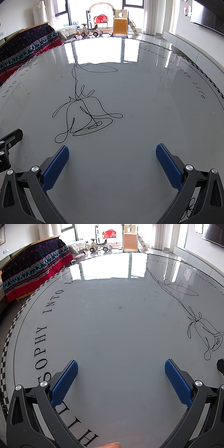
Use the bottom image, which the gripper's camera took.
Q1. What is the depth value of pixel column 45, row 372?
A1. ~11.6 centimeters

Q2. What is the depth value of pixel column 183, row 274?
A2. ~25.5 centimeters

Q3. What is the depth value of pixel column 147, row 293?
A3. ~18.9 centimeters

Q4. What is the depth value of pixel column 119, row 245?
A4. ~206.7 centimeters

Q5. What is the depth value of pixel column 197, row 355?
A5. ~11.1 centimeters

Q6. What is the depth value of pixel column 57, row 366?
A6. ~12.0 centimeters

